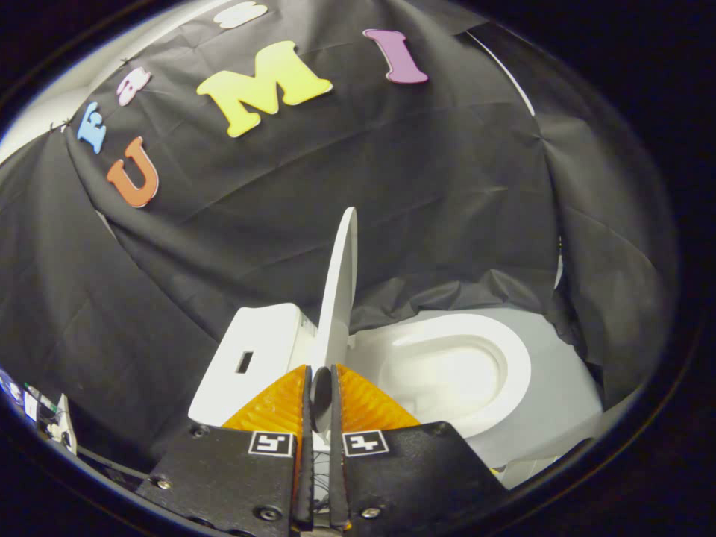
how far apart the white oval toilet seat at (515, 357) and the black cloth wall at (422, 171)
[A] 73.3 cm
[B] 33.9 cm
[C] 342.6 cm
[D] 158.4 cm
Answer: A
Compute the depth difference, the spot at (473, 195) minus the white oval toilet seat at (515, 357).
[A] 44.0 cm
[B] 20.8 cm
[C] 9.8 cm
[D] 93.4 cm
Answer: A
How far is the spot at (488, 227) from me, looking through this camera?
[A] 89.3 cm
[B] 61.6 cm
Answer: A
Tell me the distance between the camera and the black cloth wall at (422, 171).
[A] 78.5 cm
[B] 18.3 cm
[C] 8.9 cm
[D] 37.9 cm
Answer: A
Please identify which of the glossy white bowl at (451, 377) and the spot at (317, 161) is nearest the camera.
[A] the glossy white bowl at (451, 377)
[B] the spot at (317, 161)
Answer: A
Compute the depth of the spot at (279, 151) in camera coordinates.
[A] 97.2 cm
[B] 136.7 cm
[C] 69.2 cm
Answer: C
